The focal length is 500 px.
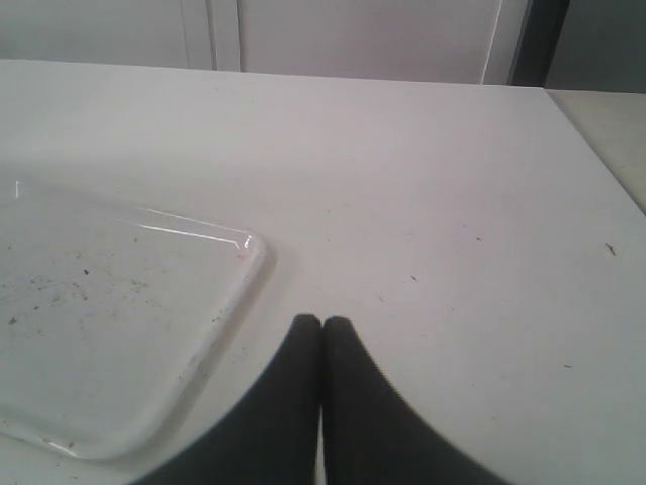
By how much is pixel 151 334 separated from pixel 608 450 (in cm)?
26.9

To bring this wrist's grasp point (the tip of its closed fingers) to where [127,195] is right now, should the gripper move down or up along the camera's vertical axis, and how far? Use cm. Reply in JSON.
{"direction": "up", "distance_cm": 5.5}

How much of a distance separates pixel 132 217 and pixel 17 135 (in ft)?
0.717

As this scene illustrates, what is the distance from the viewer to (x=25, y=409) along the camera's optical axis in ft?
0.898

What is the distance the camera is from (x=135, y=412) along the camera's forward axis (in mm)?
274

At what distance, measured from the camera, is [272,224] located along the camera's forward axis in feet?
1.370

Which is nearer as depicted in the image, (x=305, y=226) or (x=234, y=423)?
(x=234, y=423)

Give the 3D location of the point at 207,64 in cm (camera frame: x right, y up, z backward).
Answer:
(-22.3, 30.7, -97.8)

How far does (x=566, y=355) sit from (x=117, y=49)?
979 millimetres

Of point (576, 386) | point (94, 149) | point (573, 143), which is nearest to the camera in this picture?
point (576, 386)

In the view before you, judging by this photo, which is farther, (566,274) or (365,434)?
(566,274)

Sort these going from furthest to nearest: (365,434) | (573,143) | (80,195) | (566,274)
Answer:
(573,143), (80,195), (566,274), (365,434)

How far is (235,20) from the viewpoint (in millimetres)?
923

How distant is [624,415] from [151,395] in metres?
0.267

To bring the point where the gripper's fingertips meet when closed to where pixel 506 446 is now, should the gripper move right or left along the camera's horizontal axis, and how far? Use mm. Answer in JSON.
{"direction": "right", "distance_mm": 99}

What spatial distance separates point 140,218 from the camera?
41.4 cm

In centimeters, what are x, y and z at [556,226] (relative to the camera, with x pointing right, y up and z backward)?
(20.1, -0.5, -42.9)

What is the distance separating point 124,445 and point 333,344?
8.24 inches

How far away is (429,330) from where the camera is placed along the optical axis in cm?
32.9

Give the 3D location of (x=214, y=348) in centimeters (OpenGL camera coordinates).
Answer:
(-6.7, -7.9, -31.2)

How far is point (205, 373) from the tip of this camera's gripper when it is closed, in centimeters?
19.8

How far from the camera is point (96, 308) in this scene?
0.334 meters

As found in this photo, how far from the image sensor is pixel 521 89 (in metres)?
0.686

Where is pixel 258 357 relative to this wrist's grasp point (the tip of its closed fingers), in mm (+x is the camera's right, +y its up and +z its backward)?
(-38, -52, -187)

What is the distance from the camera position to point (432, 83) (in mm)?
693

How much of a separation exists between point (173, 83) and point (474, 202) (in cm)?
43.0

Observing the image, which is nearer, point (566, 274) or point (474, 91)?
point (566, 274)
